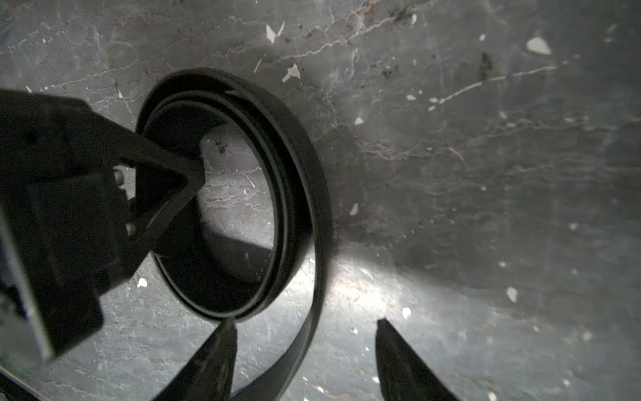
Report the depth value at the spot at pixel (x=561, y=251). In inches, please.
4.0 inches.
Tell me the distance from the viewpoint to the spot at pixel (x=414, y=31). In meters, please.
0.107 meters.
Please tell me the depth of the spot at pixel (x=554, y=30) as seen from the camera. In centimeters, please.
9.2 centimeters.
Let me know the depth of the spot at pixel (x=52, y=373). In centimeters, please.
26.1 centimeters.
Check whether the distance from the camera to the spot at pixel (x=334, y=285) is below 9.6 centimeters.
Nope.
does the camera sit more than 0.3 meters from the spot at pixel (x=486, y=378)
Nope.
